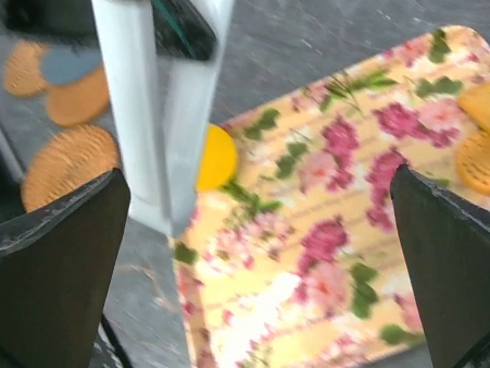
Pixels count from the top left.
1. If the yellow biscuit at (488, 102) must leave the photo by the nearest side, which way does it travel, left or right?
right
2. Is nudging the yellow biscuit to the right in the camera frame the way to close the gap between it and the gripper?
no
